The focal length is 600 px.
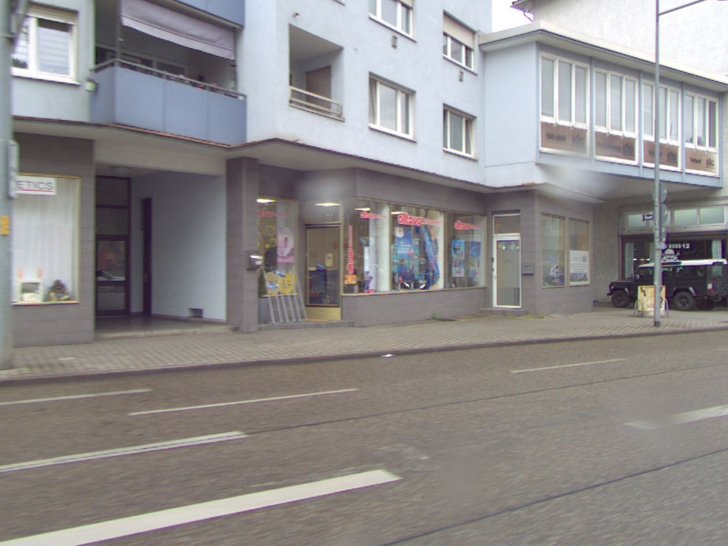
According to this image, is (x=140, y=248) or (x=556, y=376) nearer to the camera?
(x=556, y=376)

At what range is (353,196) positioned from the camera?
1787 cm

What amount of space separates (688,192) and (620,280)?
4.66 meters

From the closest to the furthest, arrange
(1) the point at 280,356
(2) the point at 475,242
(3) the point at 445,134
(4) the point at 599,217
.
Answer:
1. (1) the point at 280,356
2. (3) the point at 445,134
3. (2) the point at 475,242
4. (4) the point at 599,217

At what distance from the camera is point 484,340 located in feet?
44.1

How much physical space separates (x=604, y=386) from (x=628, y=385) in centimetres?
49

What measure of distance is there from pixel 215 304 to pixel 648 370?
8.84 m

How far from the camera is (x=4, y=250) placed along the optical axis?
8786mm

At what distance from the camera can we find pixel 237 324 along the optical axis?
44.2ft

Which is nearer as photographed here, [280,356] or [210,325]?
[280,356]

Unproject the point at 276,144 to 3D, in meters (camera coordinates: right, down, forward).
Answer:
(-1.88, -2.64, 12.66)

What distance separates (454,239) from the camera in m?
19.6

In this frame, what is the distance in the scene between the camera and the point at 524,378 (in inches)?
327

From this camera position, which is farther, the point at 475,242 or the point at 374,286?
the point at 475,242

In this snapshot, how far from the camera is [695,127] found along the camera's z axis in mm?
27987

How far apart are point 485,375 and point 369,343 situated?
12.2 ft

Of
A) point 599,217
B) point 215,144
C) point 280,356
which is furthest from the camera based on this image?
point 599,217

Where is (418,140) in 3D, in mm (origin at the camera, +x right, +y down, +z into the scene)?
(1522, -3705, 17634)

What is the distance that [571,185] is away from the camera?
70.9 feet

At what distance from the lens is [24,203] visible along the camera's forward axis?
427 inches

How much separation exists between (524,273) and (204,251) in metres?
11.0

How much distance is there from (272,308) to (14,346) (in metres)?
6.20

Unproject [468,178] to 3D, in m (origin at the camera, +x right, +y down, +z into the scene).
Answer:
(3.19, -2.82, 19.05)
